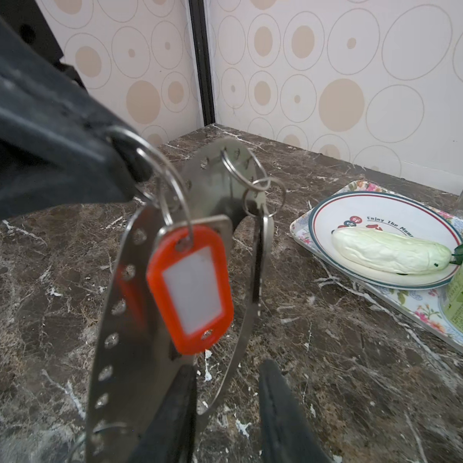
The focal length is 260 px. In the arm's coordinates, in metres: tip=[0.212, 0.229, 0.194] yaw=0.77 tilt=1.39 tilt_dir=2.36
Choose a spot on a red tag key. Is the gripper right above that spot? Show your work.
Red tag key: at (193, 289)
Going straight down, the gripper lands at: (228, 377)
Offset right in the image ~ -0.006 m
Offset up in the image ~ -0.002 m
Image right, in the arm's axes = (cos(yaw), sin(yaw)) = (cos(0.77), sin(0.77)) = (0.718, 0.696)
Image up, in the arm's axes = (-sin(yaw), cos(yaw)) = (-0.696, 0.718)
Move = offset right * image right + offset up * image up = -0.006 * (0.718, 0.696) + (-0.002) * (-0.696, 0.718) = (-0.003, -0.006) m
Goal = tip + move = (0.212, 0.229) + (-0.003, -0.006) = (0.209, 0.223) m
Distance to move = sqrt((-0.003)**2 + (-0.006)**2) = 0.007 m
Lined up (within 0.02 m)? 0.007 < 0.02, so yes
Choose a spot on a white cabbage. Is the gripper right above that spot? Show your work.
White cabbage: at (390, 250)
Going straight down, the gripper lands at: (228, 377)
Offset right in the image ~ 0.187 m
Offset up in the image ~ 0.196 m
Image right, in the arm's axes = (cos(yaw), sin(yaw)) = (cos(0.77), sin(0.77)) = (0.718, 0.696)
Image up, in the arm's axes = (-sin(yaw), cos(yaw)) = (-0.696, 0.718)
Move = offset right * image right + offset up * image up = 0.187 * (0.718, 0.696) + 0.196 * (-0.696, 0.718) = (-0.002, 0.271) m
Goal = tip + move = (0.212, 0.229) + (-0.002, 0.271) = (0.210, 0.500) m
Distance to move = sqrt((-0.002)**2 + 0.271**2) = 0.271 m
Lined up (within 0.02 m)? 0.271 >= 0.02, so no
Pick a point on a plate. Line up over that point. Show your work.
Plate: at (378, 209)
Going straight down, the gripper lands at: (228, 377)
Offset right in the image ~ 0.236 m
Offset up in the image ~ 0.320 m
Image right, in the arm's axes = (cos(yaw), sin(yaw)) = (cos(0.77), sin(0.77)) = (0.718, 0.696)
Image up, in the arm's axes = (-sin(yaw), cos(yaw)) = (-0.696, 0.718)
Move = offset right * image right + offset up * image up = 0.236 * (0.718, 0.696) + 0.320 * (-0.696, 0.718) = (-0.053, 0.394) m
Goal = tip + move = (0.212, 0.229) + (-0.053, 0.394) = (0.159, 0.623) m
Distance to move = sqrt((-0.053)**2 + 0.394**2) = 0.398 m
Lined up already (within 0.02 m)? 0.398 >= 0.02, so no
